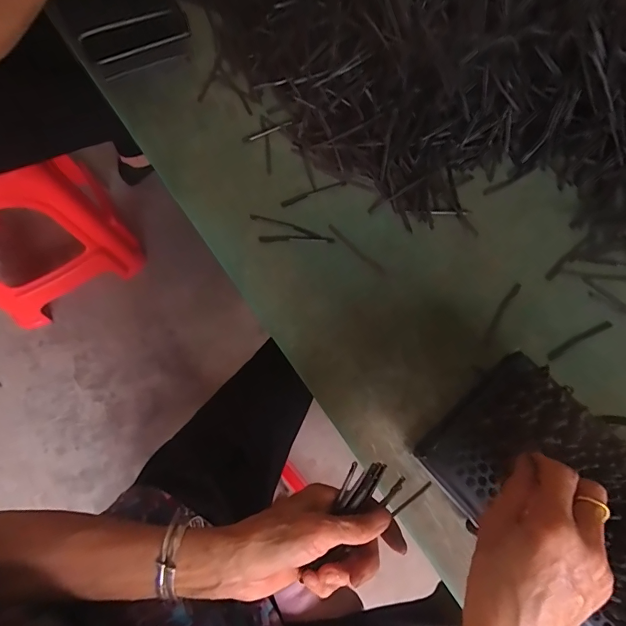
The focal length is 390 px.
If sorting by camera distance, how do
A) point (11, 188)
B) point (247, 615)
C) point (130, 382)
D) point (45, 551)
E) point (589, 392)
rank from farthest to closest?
point (130, 382) → point (11, 188) → point (589, 392) → point (247, 615) → point (45, 551)

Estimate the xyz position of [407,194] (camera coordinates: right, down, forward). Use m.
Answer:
(0.128, -0.161, 0.533)

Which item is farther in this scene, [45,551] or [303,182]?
[303,182]

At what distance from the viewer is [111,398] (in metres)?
1.06

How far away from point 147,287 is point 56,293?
22.1 centimetres

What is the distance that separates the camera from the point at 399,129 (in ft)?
1.77

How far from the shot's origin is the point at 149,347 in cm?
107.9

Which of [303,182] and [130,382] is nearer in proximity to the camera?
[303,182]

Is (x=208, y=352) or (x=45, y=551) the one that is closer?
(x=45, y=551)

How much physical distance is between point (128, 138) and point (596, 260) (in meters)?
1.20

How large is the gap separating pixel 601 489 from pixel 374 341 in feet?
0.86

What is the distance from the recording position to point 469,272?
0.51 metres

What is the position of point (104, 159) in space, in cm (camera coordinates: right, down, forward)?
(-63.6, -47.0, 120.3)

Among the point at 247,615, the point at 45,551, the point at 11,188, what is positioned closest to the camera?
the point at 45,551

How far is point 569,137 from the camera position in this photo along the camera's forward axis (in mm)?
541

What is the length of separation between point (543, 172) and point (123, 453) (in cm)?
109.3

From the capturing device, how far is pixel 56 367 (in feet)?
3.63

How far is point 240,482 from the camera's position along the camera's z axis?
19.54 inches

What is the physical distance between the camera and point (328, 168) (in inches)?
21.81

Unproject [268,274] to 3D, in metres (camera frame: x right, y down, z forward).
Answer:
(-0.056, -0.048, 0.498)

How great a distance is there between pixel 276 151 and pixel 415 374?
372mm

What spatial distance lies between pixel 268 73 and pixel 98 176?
35.55 inches

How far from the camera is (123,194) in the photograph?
4.352 ft
